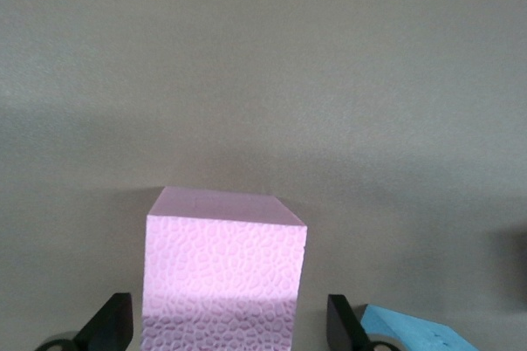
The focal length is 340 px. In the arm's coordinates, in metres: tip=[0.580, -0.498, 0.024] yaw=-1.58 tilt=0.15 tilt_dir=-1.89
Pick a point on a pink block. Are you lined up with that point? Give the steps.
Pink block: at (223, 278)
Going straight down, the gripper lands at: (229, 314)
Error right in the picture ≈ -0.003 m
Error up in the picture ≈ 0.035 m
Picture right, in the arm's axes = (cos(yaw), sin(yaw)) = (cos(-1.58), sin(-1.58)) = (-0.009, -1.000)
Picture up, in the arm's axes = (-sin(yaw), cos(yaw)) = (1.000, -0.009)
Move = error right * picture right + error up * picture up = -0.003 * (-0.009, -1.000) + 0.035 * (1.000, -0.009) = (0.035, 0.003) m
Target = tip + move = (0.580, -0.498) + (0.035, 0.003) = (0.615, -0.495) m
Length of the move = sqrt(0.035^2 + 0.003^2) = 0.035 m
Lined up (within 0.02 m)? 0.035 >= 0.02, so no
